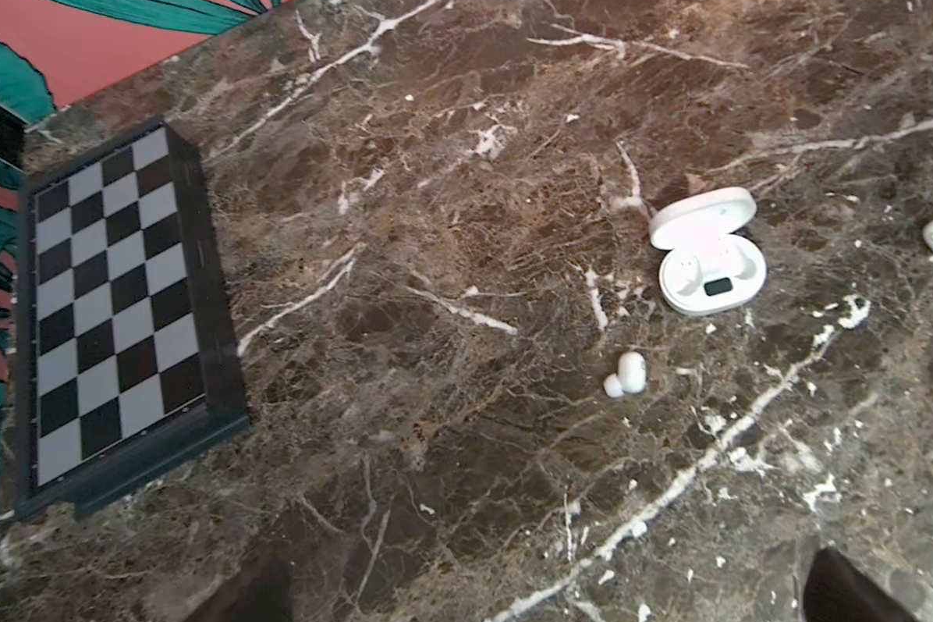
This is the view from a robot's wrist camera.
[request] If the checkered board at pixel (x=127, y=345) stays put, which way does the white charging case at pixel (x=714, y=270) go to reach it, right or left? Answer in JSON.
[reply] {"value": "left"}
[request] gripper goes 0.3 m forward, fingertips past the checkered board at pixel (x=127, y=345)? Answer in JSON.
[reply] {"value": true}
